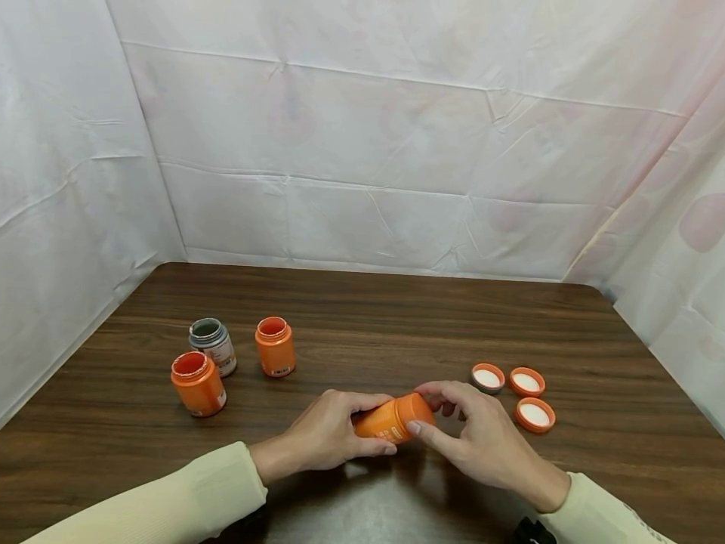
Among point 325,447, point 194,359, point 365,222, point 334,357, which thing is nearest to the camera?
point 325,447

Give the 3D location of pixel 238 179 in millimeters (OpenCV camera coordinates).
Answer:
(-235, -195, 669)

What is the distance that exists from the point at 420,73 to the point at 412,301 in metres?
0.444

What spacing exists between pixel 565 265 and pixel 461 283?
233mm

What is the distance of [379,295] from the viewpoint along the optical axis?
2.409ft

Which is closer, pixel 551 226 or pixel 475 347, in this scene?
pixel 475 347

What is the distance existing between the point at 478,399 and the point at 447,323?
0.972 feet

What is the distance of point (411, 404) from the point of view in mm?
411

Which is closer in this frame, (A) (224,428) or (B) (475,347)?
(A) (224,428)

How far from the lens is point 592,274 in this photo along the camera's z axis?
762 millimetres

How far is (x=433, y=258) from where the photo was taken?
0.772 metres

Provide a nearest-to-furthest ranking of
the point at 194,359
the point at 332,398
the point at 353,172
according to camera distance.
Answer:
the point at 332,398 < the point at 194,359 < the point at 353,172

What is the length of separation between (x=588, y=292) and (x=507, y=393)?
0.386m

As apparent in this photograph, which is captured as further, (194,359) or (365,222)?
(365,222)

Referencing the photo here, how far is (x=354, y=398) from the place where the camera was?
1.353 feet

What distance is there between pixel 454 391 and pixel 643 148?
59.3 centimetres

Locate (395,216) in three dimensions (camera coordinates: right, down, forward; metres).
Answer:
(0.067, -0.124, 0.706)

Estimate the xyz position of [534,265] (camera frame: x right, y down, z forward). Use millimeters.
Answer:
(381, -16, 773)

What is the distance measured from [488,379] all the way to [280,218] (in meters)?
0.510

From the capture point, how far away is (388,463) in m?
0.452

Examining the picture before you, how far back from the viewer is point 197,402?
468mm

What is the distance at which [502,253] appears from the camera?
74.9cm

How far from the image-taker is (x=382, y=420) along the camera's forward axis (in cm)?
41.8
